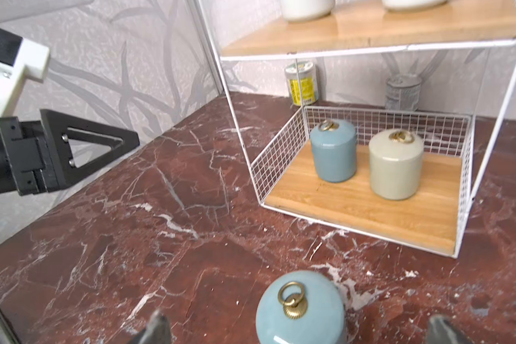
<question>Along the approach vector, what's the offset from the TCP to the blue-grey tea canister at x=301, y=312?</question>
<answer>The blue-grey tea canister at x=301, y=312 is 3.7 in ahead.</answer>
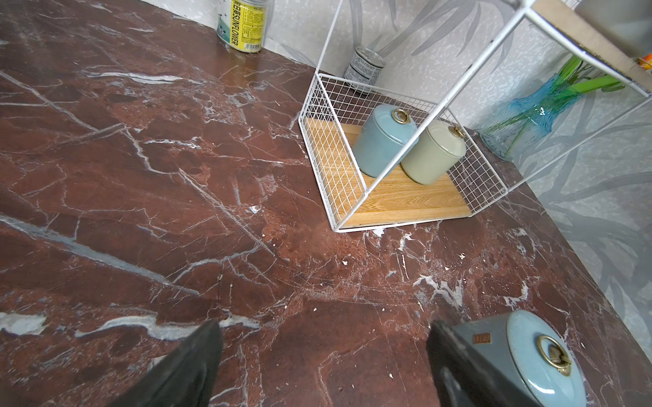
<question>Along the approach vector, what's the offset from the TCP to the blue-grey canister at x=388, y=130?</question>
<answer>The blue-grey canister at x=388, y=130 is 9.8 in ahead.</answer>
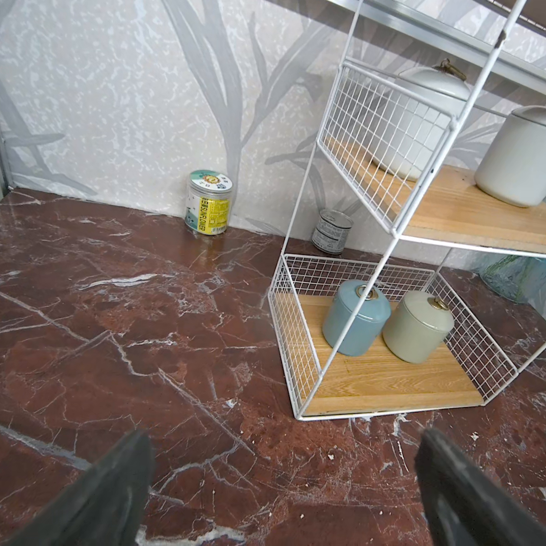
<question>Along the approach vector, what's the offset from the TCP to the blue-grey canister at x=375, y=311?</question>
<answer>The blue-grey canister at x=375, y=311 is 10.6 in ahead.</answer>
